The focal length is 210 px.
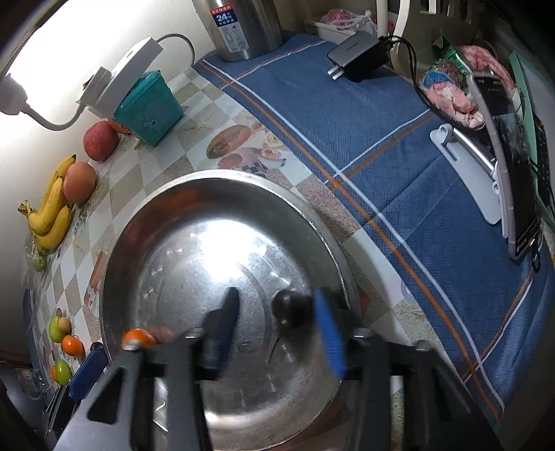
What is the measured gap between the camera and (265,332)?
15.1 cm

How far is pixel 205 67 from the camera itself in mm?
292

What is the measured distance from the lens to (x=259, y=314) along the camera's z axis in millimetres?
156

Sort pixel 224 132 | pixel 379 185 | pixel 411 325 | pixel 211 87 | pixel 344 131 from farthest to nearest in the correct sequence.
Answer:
1. pixel 211 87
2. pixel 224 132
3. pixel 344 131
4. pixel 379 185
5. pixel 411 325

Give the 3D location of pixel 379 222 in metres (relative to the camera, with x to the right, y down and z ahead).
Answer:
(0.081, -0.013, 0.153)

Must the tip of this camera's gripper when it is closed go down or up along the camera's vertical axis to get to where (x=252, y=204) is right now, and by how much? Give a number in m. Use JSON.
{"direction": "up", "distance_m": 0.062}

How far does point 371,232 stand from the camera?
0.500 feet

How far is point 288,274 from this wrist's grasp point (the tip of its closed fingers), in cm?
3.1

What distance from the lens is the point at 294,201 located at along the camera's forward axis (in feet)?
0.449

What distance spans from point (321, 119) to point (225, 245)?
0.521ft

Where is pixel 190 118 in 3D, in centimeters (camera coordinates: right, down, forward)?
(-11.9, -16.6, 24.3)

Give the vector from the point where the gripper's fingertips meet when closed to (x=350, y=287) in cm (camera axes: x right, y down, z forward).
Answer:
(4.1, -0.9, -1.4)

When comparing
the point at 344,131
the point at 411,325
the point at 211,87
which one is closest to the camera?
the point at 411,325

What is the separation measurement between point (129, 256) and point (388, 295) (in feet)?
0.779

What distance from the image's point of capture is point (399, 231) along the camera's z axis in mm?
147

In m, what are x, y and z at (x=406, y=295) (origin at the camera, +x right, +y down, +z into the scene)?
(0.096, 0.042, 0.133)

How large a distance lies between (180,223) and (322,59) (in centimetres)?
30.3

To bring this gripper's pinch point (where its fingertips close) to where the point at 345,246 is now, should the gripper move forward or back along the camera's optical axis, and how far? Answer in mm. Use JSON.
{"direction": "forward", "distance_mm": 25}

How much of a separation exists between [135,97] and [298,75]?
0.212 meters

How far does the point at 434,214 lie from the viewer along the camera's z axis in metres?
0.143

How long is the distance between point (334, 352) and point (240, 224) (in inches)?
5.10

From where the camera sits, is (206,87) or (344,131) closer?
(344,131)

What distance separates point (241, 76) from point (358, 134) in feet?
0.680

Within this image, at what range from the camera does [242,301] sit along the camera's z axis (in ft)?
0.529

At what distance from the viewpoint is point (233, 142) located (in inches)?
8.15

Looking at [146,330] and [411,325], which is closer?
[411,325]

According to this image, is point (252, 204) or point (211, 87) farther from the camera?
point (211, 87)
